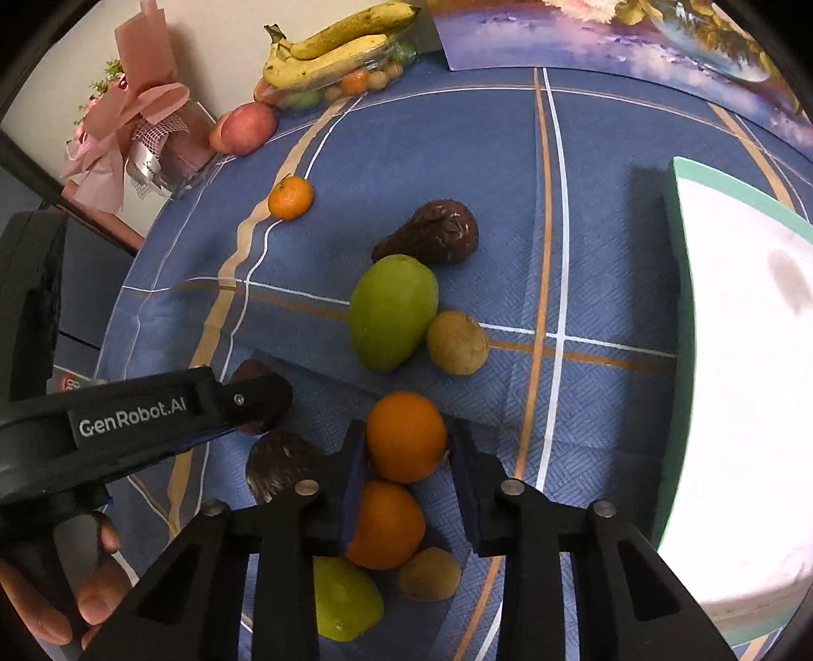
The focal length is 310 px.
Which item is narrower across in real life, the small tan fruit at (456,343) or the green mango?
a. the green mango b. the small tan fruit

b

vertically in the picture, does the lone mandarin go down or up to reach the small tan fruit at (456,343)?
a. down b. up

a

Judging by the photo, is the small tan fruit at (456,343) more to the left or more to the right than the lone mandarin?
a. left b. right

b

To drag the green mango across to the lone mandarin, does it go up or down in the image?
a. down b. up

b

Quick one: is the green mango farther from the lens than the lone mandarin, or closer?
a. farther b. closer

b

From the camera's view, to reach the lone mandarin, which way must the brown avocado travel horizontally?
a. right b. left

b

